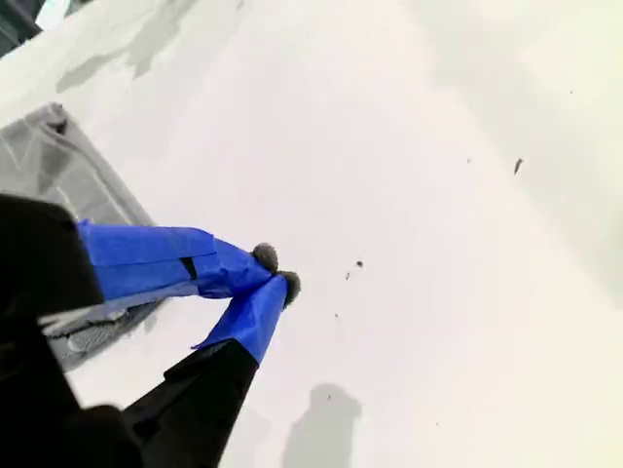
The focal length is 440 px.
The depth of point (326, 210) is 23.4 cm.
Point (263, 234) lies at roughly 24.3 cm from the camera.
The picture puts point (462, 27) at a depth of 25.7 cm.
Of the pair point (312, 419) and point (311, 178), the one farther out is point (311, 178).
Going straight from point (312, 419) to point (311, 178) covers 12.6 cm.
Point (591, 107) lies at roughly 20.0 cm from the camera.
